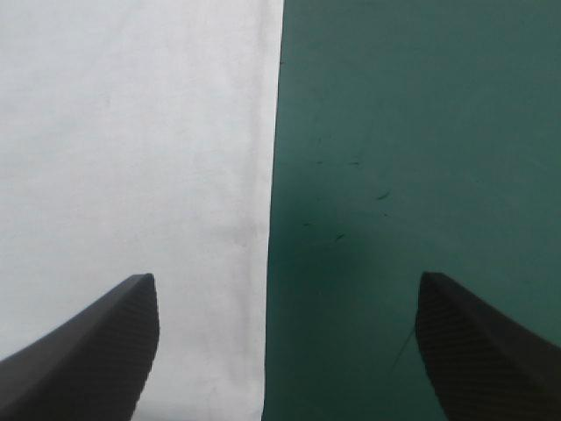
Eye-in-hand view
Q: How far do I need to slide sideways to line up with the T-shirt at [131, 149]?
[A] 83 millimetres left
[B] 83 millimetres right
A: [A] 83 millimetres left
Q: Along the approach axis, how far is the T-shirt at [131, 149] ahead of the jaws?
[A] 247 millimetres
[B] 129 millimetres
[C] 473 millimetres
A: [B] 129 millimetres
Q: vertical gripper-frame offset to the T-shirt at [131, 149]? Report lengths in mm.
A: 9 millimetres up
